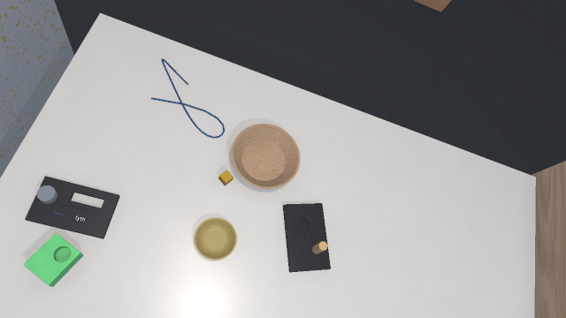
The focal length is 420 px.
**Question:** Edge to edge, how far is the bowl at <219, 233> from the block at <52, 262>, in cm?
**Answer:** 20

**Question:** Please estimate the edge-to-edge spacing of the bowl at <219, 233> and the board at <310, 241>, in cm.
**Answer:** 10

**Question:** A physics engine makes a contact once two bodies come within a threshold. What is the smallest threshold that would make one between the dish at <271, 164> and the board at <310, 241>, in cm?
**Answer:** 4

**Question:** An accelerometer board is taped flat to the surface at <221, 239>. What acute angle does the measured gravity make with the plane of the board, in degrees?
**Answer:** 90

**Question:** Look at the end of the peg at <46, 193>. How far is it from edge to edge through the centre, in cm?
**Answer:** 3

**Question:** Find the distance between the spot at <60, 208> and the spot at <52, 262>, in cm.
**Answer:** 10

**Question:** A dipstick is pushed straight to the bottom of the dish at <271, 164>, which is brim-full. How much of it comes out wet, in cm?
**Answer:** 3

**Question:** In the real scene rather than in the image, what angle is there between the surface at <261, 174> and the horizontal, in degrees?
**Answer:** 0

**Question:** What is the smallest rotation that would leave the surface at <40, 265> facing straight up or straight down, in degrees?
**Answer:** 0

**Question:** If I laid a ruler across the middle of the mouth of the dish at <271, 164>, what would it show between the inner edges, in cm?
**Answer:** 14

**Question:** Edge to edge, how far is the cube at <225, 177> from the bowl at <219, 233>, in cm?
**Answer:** 7

